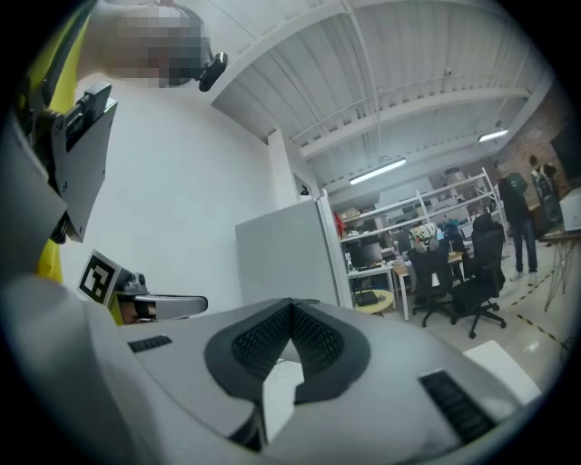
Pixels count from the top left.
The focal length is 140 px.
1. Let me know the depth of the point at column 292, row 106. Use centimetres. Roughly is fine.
~138 centimetres
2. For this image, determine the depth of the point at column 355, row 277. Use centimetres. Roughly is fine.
~246 centimetres
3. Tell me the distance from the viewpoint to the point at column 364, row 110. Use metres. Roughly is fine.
~1.46 metres
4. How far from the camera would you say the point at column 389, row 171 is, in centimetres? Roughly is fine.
~303 centimetres
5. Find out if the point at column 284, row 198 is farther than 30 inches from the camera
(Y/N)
Y
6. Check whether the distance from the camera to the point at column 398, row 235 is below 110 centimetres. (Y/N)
N
